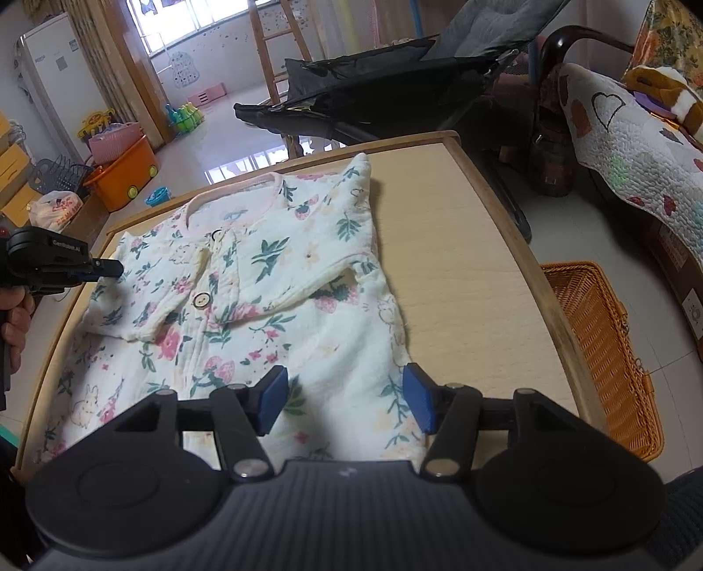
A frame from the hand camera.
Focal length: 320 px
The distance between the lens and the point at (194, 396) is 177 millimetres.
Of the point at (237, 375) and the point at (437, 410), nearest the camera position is the point at (437, 410).
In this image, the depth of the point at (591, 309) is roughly 508 millimetres.
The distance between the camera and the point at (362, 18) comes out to 910 millimetres.
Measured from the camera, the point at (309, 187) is 308 millimetres away.
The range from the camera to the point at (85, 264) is 224 millimetres.
